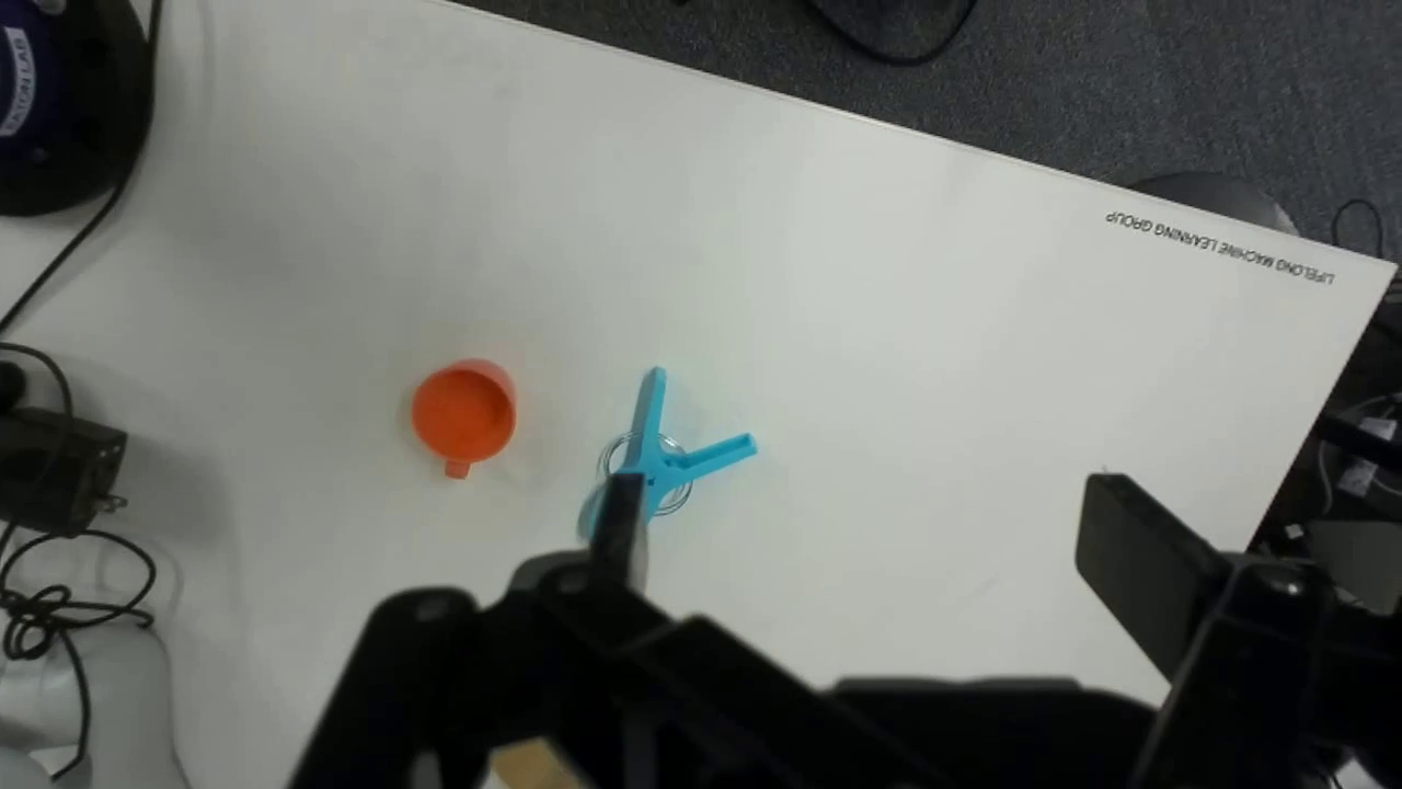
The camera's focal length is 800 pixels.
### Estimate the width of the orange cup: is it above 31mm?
Yes

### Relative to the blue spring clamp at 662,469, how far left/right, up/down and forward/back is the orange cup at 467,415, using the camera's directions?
110mm left, 34mm up and 37mm back

